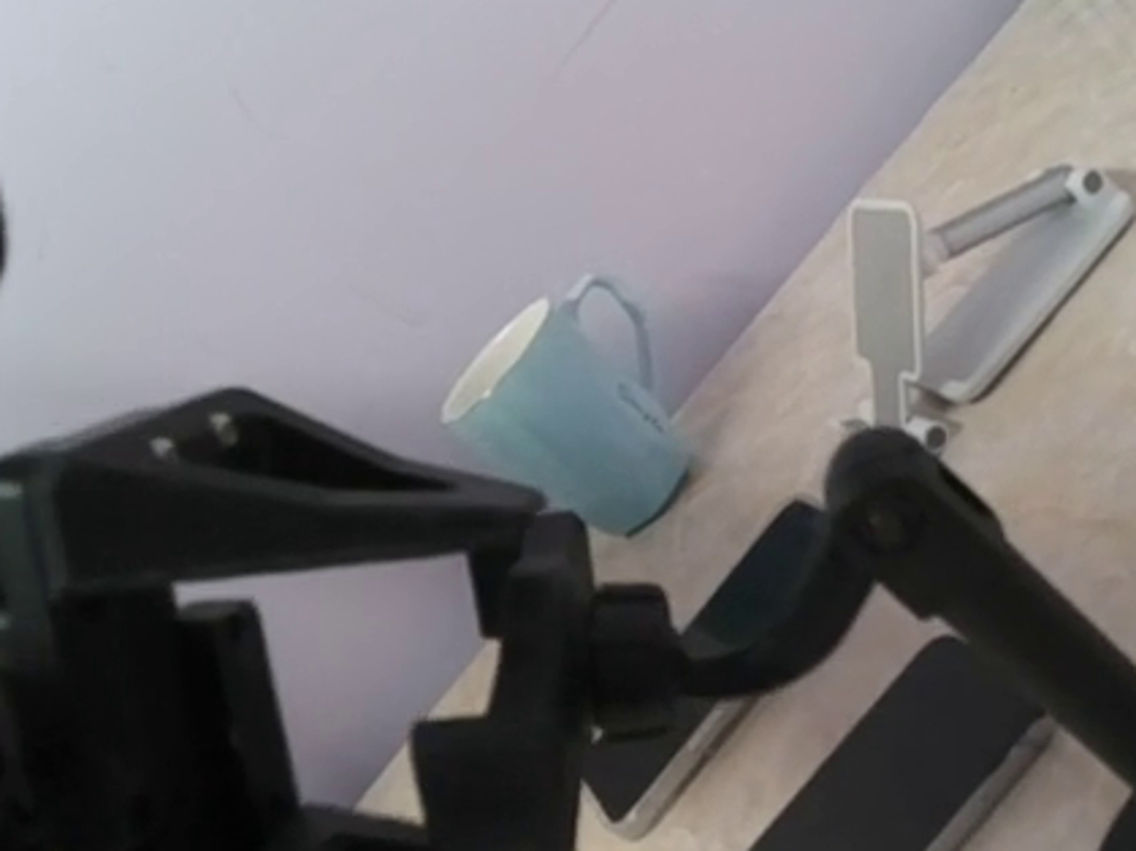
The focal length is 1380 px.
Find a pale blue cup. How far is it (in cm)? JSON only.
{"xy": [540, 407], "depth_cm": 65.5}
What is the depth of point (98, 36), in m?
0.675
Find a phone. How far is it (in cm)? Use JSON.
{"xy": [950, 738], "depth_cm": 40.0}
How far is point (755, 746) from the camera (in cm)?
49.5
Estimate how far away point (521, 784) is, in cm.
20.5
